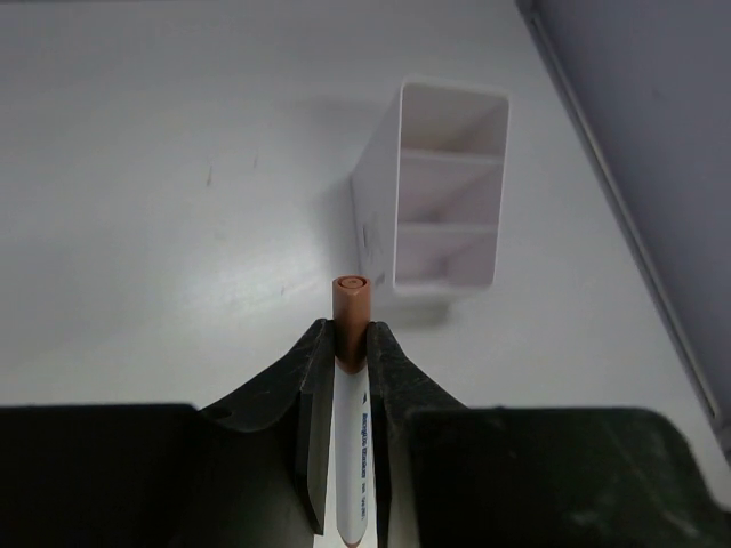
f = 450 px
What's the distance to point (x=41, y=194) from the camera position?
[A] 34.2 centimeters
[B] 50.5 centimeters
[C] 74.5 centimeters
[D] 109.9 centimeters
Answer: [A] 34.2 centimeters
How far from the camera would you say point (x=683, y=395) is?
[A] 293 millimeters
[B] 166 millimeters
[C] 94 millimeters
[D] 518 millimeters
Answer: [D] 518 millimeters
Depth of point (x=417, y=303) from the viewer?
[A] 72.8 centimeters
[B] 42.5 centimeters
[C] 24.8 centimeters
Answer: [B] 42.5 centimeters
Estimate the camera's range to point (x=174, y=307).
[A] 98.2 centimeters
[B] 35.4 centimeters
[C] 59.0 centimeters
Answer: [B] 35.4 centimeters
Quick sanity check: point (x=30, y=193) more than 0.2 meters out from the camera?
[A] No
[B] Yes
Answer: [B] Yes
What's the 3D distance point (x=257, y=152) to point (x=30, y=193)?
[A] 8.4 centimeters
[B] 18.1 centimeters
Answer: [B] 18.1 centimeters
